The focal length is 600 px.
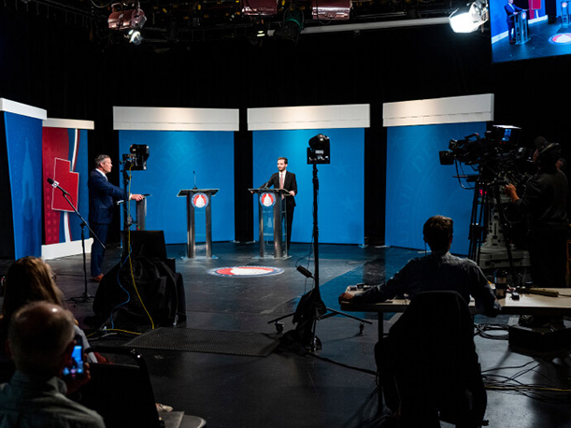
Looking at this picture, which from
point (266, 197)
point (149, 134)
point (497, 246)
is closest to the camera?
point (497, 246)

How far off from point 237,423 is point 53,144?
759 cm

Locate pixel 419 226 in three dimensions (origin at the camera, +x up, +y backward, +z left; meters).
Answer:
(-0.21, -10.17, -2.26)

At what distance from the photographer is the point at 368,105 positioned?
10741 millimetres

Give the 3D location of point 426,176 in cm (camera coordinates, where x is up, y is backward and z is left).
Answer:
(63, -994, -234)

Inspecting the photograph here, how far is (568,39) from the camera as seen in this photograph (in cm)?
554

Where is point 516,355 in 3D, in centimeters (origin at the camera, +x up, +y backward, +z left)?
(-106, -452, -173)

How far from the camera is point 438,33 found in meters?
9.80

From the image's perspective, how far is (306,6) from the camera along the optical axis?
9750mm

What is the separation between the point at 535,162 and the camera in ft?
17.2

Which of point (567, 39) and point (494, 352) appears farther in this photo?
point (567, 39)

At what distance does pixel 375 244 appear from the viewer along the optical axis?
11030 mm

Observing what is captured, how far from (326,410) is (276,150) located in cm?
829

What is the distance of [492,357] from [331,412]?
1.63m

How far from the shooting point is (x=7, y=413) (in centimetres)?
133

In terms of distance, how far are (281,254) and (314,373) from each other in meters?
5.33

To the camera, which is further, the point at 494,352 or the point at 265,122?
the point at 265,122

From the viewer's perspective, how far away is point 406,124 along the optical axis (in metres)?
10.3

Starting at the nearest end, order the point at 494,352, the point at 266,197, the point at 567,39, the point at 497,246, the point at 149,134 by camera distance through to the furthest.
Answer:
the point at 494,352 < the point at 567,39 < the point at 497,246 < the point at 266,197 < the point at 149,134

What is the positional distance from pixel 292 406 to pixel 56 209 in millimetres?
7146

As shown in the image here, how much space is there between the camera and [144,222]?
1004 centimetres

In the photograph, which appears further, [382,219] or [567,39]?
[382,219]

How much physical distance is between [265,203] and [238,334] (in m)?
4.49
